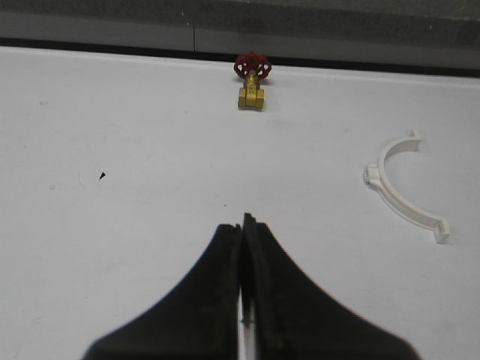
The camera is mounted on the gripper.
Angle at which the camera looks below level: 52°
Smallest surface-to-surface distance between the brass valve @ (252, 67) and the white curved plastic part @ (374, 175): 0.156 meters
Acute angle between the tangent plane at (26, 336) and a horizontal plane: 0°
